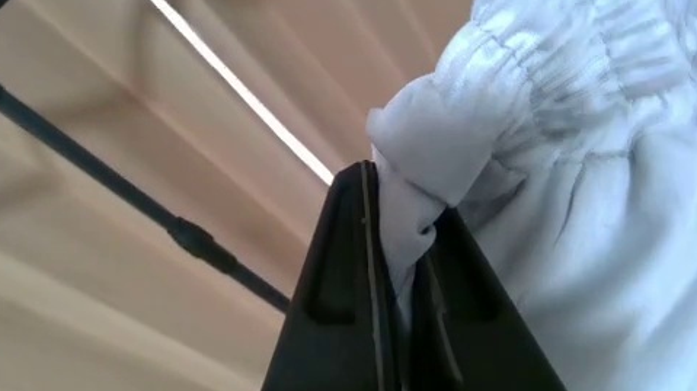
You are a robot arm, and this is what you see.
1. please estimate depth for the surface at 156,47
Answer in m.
Estimated at 0.624 m.
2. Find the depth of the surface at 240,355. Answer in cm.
Somewhere near 96.5 cm.
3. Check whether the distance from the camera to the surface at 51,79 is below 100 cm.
yes
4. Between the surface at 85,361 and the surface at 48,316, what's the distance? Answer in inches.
It comes to 5.0 in.
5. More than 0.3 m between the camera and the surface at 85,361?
yes
